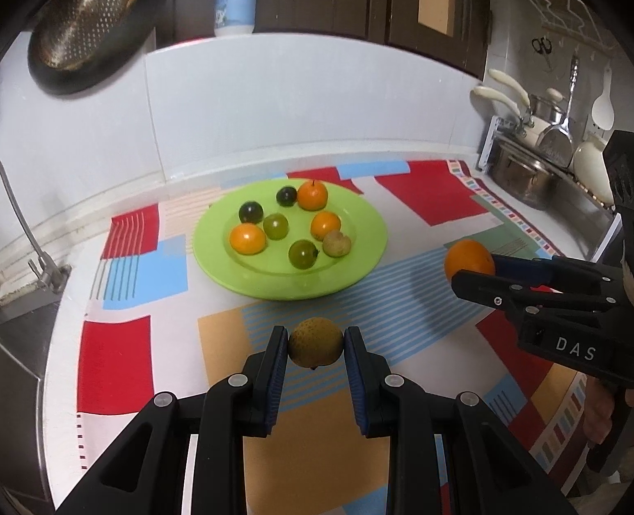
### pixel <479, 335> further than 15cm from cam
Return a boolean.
True

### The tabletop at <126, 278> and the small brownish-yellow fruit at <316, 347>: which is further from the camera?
The tabletop.

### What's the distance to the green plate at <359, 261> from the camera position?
About 24.5cm from the camera.

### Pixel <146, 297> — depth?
21.5cm, roughly.

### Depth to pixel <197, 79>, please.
Roughly 24.9cm.

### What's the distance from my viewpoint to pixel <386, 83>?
It's roughly 35.3cm from the lens.

